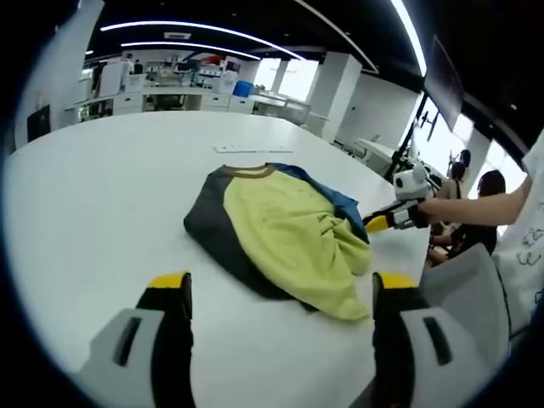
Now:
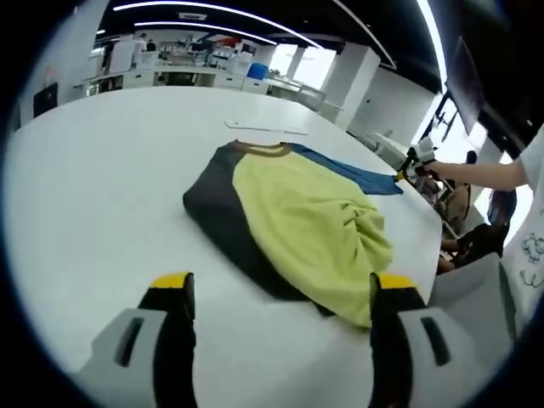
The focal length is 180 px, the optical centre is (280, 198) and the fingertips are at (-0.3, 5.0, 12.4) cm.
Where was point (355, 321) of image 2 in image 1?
[338, 315]
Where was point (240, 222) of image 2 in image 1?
[232, 238]
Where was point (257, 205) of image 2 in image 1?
[246, 223]
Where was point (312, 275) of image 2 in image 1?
[295, 278]
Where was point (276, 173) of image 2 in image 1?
[262, 193]
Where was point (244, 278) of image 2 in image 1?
[238, 284]
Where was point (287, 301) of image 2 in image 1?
[275, 300]
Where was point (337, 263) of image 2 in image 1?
[317, 267]
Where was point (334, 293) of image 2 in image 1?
[315, 291]
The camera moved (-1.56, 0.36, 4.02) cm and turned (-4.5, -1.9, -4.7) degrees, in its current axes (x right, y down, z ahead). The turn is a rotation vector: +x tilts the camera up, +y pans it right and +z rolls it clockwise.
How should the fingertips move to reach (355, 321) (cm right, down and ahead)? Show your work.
Same point in image 1: (338, 315)
Lens distortion: too large to triangulate
Depth by eye ≈ 14.2 cm
Right of the camera ≈ 7.9 cm
Down from the camera ≈ 12.8 cm
Offset = (right, down, depth) - fingertips = (7.9, 12.8, 14.2) - (-0.3, 5.0, 12.4) = (8.2, 7.8, 1.8) cm
Would closing now pinch that exact spot? no
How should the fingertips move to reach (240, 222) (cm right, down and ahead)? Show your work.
Same point in image 1: (232, 238)
Lens distortion: small
Corrected for the turn = (232, 238) rotated by (4.5, 1.9, 4.7) degrees = (236, 219)
Parallax in x = 236 - 240 = -4 px, too small to triangulate
Depth by eye ≈ 19.0 cm
Right of the camera = (x - centre x) × depth / focal length = (240 - 280) × 19.0 / 180 = -4.2 cm
Down from the camera = (y - centre y) × depth / focal length = (222 - 198) × 19.0 / 180 = 2.5 cm
Offset = (right, down, depth) - fingertips = (-4.2, 2.5, 19.0) - (-0.3, 5.0, 12.4) = (-3.9, -2.5, 6.6) cm
Would closing now pinch that exact spot? no
